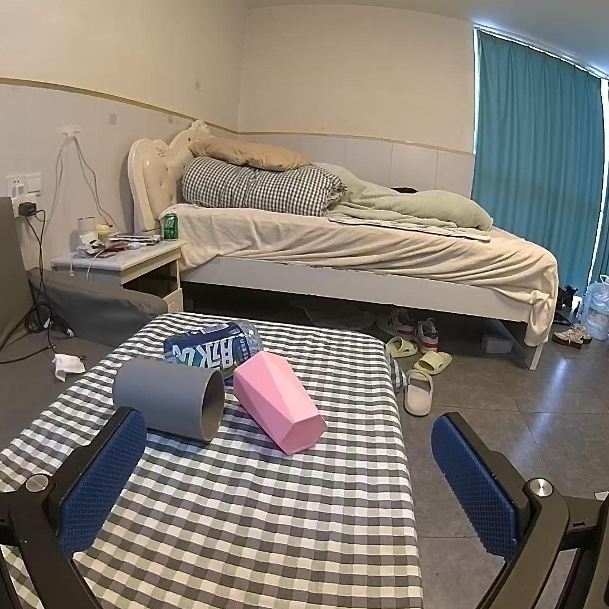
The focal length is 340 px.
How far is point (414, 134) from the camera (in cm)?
252.5
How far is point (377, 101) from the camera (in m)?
2.485
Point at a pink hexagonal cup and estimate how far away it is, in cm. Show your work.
Position in the image: (270, 391)
Edge pixels: (255, 419), (303, 387)
Size in the image = √((303 - 255)² + (419 - 387)²) = 58 px
Real size ≈ 5.6 cm
Depth = focal length · real size / size in the image = 340 · 5.6 / 58 = 32.8 cm
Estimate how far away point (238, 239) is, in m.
1.544
